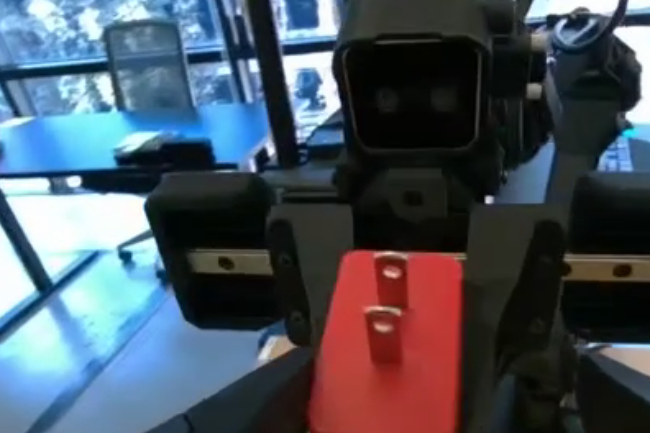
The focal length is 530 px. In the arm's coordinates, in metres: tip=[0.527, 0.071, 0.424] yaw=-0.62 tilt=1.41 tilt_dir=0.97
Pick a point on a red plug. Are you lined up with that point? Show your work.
Red plug: pixel (383, 405)
Going straight down, the gripper lands at: (442, 373)
Gap right in the picture ≈ -0.011 m
Gap up in the picture ≈ -0.012 m
Picture right, in the arm's axes = (cos(yaw), sin(yaw)) = (cos(-0.62), sin(-0.62)) = (0.814, -0.581)
Picture up, in the arm's axes = (-sin(yaw), cos(yaw)) = (0.581, 0.814)
Move = gap right × picture right + gap up × picture up = -0.011 × (0.814, -0.581) + (-0.012) × (0.581, 0.814) = (-0.016, -0.003) m
Target = tip + move = (0.527, 0.071) + (-0.016, -0.003) = (0.511, 0.068) m
Length of the move = √((-0.016)² + (-0.003)²) = 0.016 m
Lined up (within 0.02 m)? 0.016 < 0.02, so yes
